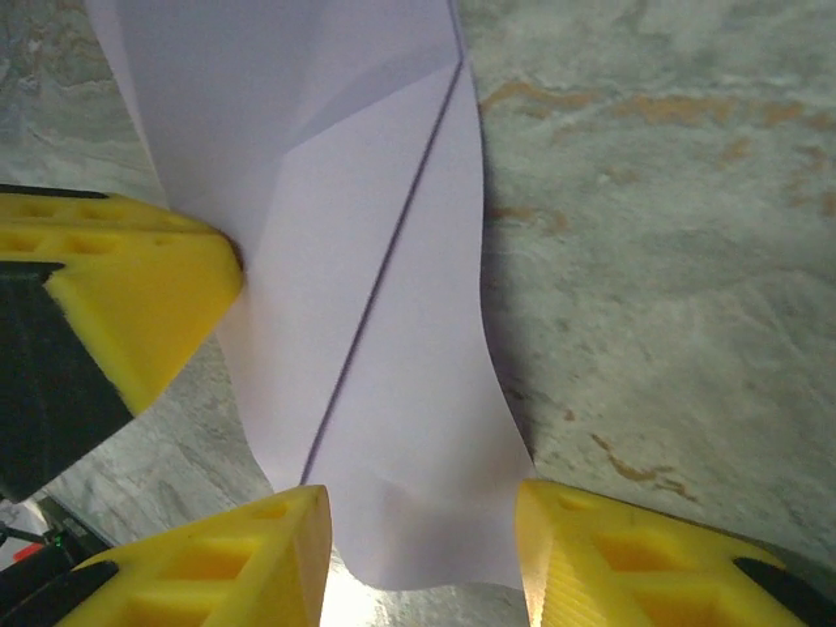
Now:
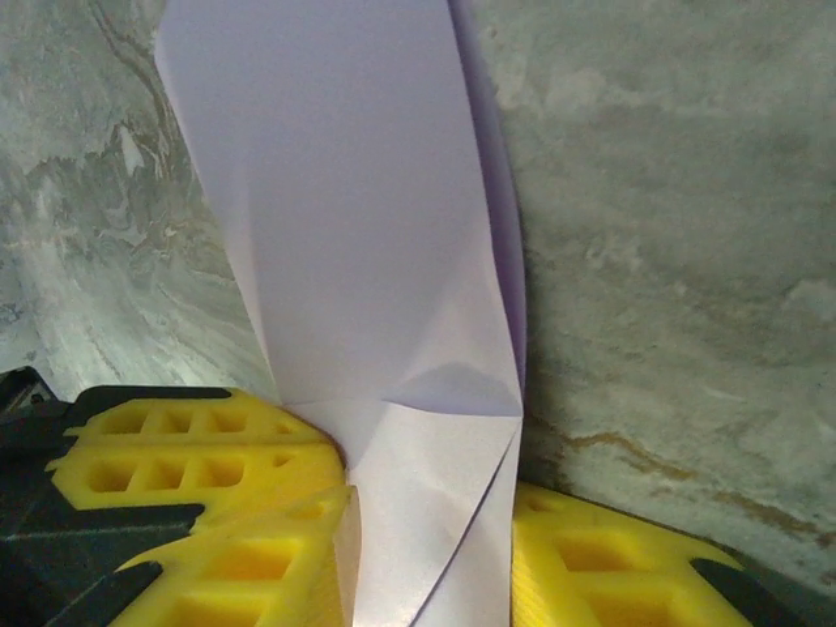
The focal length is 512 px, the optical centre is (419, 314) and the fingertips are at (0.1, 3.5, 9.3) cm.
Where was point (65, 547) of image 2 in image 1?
out of view
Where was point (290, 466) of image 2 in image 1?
[173, 249]
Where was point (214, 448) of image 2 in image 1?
[84, 228]
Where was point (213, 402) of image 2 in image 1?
[83, 201]
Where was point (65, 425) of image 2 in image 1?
out of view
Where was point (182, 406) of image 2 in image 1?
[42, 201]
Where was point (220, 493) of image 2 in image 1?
[84, 258]
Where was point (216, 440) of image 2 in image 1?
[85, 224]
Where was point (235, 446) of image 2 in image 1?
[109, 228]
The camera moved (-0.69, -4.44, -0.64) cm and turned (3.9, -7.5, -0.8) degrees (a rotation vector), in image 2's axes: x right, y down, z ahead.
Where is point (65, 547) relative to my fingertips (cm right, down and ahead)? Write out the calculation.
In image 1: out of view, so can't triangulate
Depth by eye ≈ 9.9 cm
Right of the camera ≈ -7.0 cm
Down from the camera ≈ 4.6 cm
From the fingertips = (right, down, depth) - fingertips = (-7.0, 4.6, 9.9) - (0.1, 3.5, 9.3) = (-7.1, 1.1, 0.6) cm
Between the fingers? no
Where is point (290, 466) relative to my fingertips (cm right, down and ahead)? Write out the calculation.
In image 1: (173, 249)
Lens distortion: small
With the camera's turn undone = (173, 249) rotated by (-3.9, 7.5, 0.8) degrees = (253, 284)
Disparity in y = 284 - 466 = -182 px
Pixels from centre = 284 - 314 = -30 px
Depth = (focal length · move down - pixels from centre · move ahead) / disparity = (512 · (-4.44) - (-30) · (-0.64)) / (-182) = (-2273.28 - 19.2) / (-182) = -2292.48 / (-182) = 12.6 cm
Right of the camera = (x - centre x) · depth / focal length = (290 - 419) · 12.6 / 512 = -3.2 cm
Down from the camera = (y - centre y) · depth / focal length = (466 - 314) · 12.6 / 512 = 3.7 cm
From the fingertips = (right, down, depth) - fingertips = (-3.2, 3.7, 12.6) - (0.1, 3.5, 9.3) = (-3.3, 0.2, 3.3) cm
Between the fingers? no
